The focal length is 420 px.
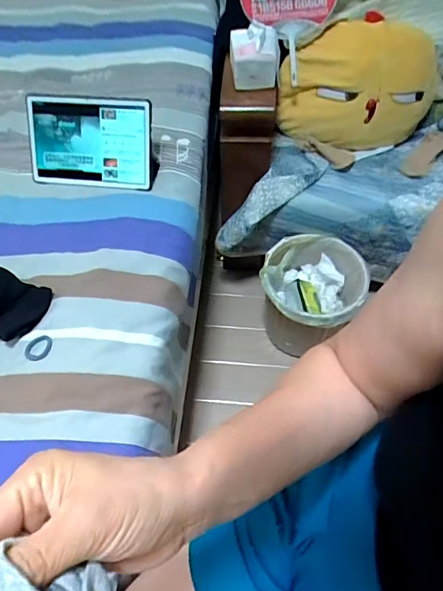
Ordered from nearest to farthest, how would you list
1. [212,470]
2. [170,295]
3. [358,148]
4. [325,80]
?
[212,470], [170,295], [325,80], [358,148]

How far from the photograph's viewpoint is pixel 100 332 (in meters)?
0.64

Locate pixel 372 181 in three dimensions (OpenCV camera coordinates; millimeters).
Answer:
(384, -289, 1076)

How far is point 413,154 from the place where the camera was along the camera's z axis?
1.14 m

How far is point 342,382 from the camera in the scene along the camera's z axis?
13.29 inches

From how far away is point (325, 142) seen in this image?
3.705 feet

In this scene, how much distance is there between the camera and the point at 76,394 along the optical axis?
0.60 meters

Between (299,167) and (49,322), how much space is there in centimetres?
71.4

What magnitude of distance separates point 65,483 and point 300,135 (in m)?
1.11

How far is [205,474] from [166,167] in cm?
75.5

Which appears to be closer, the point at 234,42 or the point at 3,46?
the point at 234,42

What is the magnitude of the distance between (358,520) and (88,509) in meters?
0.28

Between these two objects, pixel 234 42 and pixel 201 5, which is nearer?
pixel 234 42

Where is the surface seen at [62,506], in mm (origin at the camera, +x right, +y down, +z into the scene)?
(-72, 95, 191)

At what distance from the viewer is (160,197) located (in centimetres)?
79.7

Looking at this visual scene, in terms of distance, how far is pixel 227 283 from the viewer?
1.36m

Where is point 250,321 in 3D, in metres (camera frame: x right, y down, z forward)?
(0.087, 0.078, 1.289)

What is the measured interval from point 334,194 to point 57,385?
78.4 cm

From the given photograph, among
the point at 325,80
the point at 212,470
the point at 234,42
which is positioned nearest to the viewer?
the point at 212,470

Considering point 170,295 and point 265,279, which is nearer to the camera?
point 170,295

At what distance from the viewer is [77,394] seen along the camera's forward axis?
0.60 meters

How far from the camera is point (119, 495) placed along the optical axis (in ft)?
0.64

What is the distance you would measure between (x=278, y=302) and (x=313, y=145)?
0.45 metres
